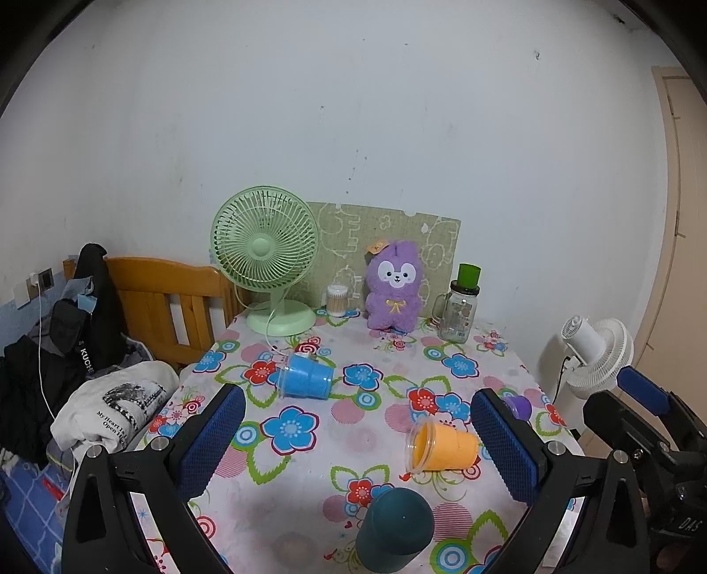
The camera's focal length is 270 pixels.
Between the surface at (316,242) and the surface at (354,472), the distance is 40.6 cm.
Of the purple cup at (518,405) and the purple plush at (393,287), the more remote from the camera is the purple plush.
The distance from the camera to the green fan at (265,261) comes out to 48.8 cm.
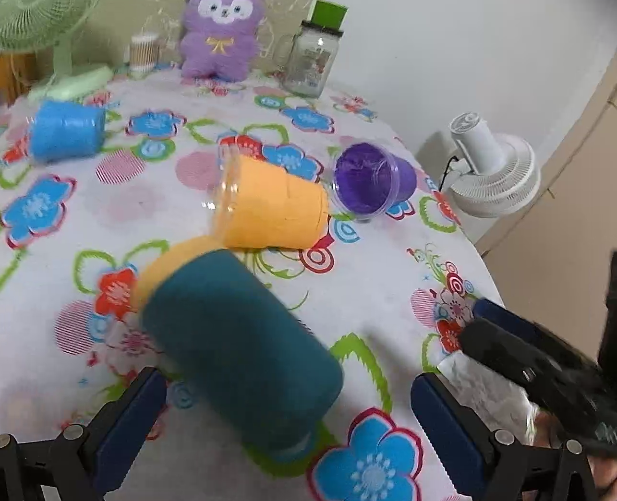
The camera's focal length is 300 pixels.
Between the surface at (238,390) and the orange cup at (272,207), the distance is 11.2 cm.
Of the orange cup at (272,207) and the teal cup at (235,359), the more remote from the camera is the orange cup.
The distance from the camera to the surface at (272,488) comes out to 12.3 cm.
